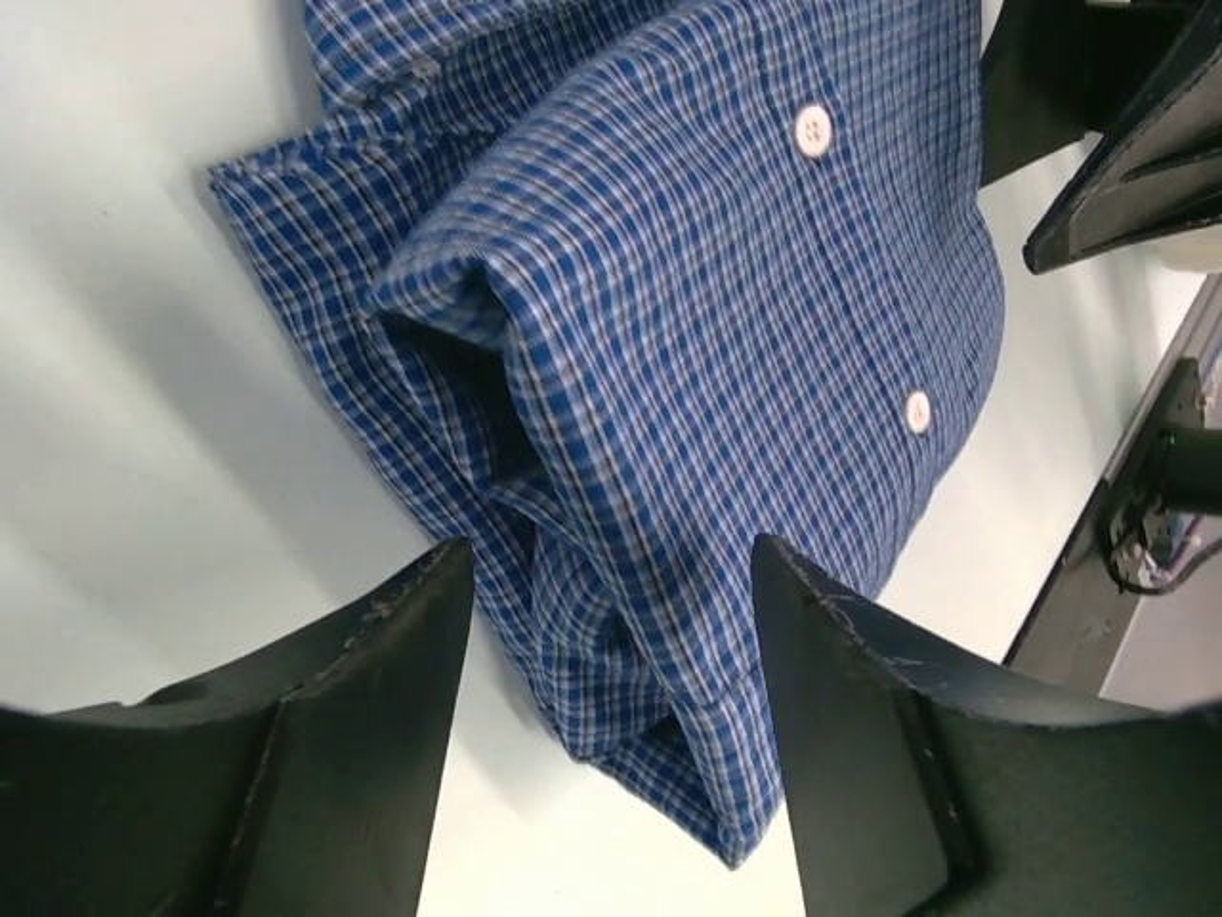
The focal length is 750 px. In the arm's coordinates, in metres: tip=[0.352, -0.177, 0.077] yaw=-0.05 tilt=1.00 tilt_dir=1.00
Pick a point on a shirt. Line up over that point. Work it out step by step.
Shirt: pixel (634, 277)
Where the gripper would land: (605, 540)
Gap right in the image ≈ 0.005 m
Gap up in the image ≈ 0.051 m
Image right, in the arm's axes = (cos(yaw), sin(yaw)) = (cos(-0.05), sin(-0.05)) = (0.999, -0.050)
Image up, in the arm's axes = (-sin(yaw), cos(yaw)) = (0.050, 0.999)
Move = gap right × image right + gap up × image up = 0.005 × (0.999, -0.050) + 0.051 × (0.050, 0.999) = (0.008, 0.051) m
Goal = tip + move = (0.352, -0.177) + (0.008, 0.051) = (0.360, -0.126) m
Length of the move = √(0.008² + 0.051²) = 0.052 m
Lined up already (within 0.02 m)? 0.052 ≥ 0.02, so no
